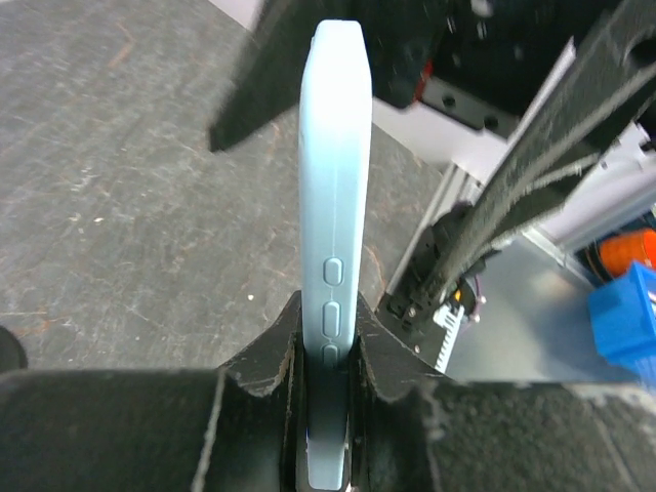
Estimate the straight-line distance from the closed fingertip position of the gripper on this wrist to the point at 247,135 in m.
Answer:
0.068

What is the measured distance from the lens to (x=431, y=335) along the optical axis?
0.589 m

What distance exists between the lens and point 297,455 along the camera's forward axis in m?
0.086

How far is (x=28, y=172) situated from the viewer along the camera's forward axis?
0.472 meters

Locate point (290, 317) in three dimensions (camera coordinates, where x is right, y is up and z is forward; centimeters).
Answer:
(-1.2, -1.9, 11.2)

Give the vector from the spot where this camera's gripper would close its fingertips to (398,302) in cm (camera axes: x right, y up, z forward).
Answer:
(9.6, -6.3, 44.2)

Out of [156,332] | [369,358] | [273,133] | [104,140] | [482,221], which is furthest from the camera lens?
[273,133]

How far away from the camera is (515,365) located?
628 mm

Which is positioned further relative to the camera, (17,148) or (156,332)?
(17,148)

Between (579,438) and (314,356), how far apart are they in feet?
0.225

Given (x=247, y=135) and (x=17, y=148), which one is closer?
(x=247, y=135)

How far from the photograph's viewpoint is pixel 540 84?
154 millimetres

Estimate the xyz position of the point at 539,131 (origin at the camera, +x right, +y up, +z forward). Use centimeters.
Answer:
(5.5, 3.1, 10.7)

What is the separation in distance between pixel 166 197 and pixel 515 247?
628 millimetres

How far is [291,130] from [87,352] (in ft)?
1.496

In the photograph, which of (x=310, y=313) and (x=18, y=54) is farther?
(x=18, y=54)

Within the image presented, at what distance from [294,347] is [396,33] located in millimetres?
130

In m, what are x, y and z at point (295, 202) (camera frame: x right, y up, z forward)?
(-0.059, 0.069, 0.616)

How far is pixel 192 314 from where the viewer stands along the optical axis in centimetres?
46.8

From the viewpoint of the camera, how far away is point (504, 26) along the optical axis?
5.79 inches

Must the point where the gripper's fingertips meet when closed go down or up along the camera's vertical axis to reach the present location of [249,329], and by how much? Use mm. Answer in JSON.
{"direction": "down", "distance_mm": 81}

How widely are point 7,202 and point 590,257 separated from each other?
3.219 feet

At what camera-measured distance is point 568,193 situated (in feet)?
0.496

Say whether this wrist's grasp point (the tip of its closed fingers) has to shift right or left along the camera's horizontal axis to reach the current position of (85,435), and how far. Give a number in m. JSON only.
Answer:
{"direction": "left", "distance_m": 0.018}

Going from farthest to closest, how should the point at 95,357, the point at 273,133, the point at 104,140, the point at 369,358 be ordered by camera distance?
the point at 273,133 → the point at 104,140 → the point at 95,357 → the point at 369,358

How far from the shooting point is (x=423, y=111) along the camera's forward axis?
2.550ft

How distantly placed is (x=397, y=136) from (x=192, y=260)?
0.511 metres
